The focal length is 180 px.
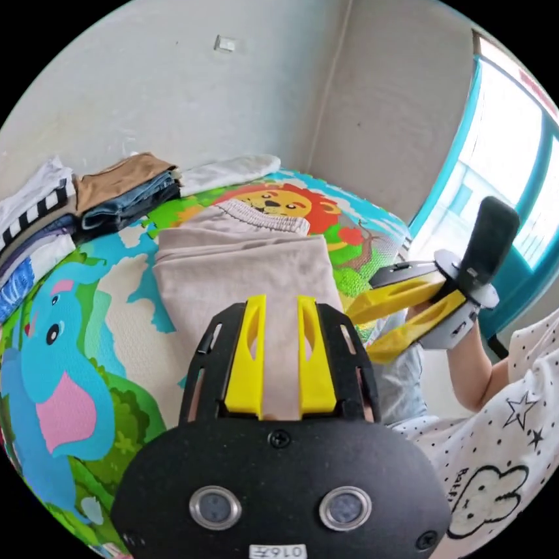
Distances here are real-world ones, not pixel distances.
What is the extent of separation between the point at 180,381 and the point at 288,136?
5.779ft

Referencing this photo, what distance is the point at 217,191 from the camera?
677 millimetres

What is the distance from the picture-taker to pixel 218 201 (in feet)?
1.998

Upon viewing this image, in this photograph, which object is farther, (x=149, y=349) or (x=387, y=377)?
(x=387, y=377)

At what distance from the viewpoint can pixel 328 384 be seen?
0.064m

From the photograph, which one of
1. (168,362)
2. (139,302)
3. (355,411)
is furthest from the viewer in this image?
(139,302)

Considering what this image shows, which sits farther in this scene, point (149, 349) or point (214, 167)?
point (214, 167)

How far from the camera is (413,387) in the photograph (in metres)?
0.372

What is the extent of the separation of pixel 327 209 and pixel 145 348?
0.671 metres

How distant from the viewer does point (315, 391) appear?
0.202 feet

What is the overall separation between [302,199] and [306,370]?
70.4 centimetres

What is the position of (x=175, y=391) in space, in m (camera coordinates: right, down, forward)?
(-0.144, 0.150, 0.199)

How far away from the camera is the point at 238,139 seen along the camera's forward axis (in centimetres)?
102.6

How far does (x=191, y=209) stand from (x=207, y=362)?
0.613 m

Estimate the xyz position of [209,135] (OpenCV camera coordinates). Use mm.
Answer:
(-418, -857, 860)

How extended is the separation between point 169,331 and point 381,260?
52.3cm

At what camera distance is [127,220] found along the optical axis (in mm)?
465

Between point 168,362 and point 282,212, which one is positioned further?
point 282,212

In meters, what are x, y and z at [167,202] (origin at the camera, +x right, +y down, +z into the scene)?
(-0.419, -0.295, 0.591)

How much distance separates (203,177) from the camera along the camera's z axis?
0.710m

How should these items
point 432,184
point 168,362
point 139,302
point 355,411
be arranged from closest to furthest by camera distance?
point 355,411 < point 168,362 < point 139,302 < point 432,184

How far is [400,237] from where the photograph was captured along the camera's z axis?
0.592 m

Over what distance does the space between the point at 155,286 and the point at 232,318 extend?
325mm
